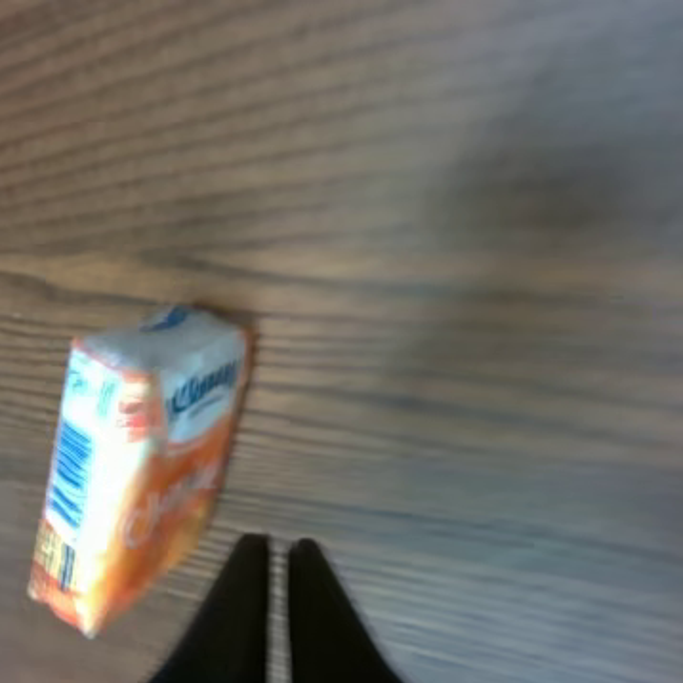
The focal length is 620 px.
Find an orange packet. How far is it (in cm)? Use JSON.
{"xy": [157, 374], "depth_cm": 14.0}
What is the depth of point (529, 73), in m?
0.14
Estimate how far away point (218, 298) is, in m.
0.18
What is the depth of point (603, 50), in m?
0.13
